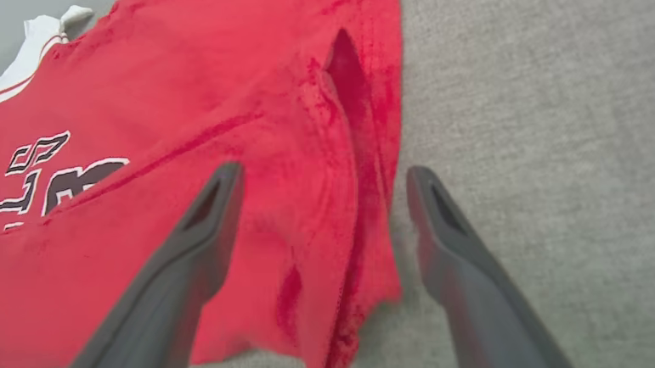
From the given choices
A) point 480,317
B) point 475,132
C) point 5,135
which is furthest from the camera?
point 5,135

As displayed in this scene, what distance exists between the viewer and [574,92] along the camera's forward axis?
0.117 m

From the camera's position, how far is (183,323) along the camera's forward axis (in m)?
0.073

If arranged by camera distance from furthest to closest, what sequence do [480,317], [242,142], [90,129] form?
[90,129] → [242,142] → [480,317]

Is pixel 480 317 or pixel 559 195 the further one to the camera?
pixel 559 195

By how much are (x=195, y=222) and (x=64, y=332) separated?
0.501ft

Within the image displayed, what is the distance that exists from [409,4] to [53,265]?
211 mm

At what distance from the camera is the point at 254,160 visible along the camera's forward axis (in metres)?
0.161

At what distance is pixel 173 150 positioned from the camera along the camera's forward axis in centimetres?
18.2

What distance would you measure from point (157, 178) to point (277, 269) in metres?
0.080

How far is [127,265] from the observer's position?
7.14 inches

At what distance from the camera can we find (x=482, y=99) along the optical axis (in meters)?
0.129

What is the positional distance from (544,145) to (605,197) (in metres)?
0.021

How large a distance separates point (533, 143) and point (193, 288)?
3.85 inches

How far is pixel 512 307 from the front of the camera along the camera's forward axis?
0.225 ft

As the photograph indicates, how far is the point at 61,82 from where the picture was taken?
289 millimetres

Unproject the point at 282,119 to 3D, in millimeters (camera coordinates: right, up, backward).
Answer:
(-17, 24, -155)

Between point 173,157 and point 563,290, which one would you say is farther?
point 173,157

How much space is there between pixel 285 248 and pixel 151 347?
78 mm

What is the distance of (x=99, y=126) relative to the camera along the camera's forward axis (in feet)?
0.763

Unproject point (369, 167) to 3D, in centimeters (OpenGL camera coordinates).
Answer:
(1.4, 0.6, -14.0)

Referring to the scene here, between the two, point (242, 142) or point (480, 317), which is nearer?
point (480, 317)

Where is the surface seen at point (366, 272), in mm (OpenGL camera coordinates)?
(12, -27, -129)
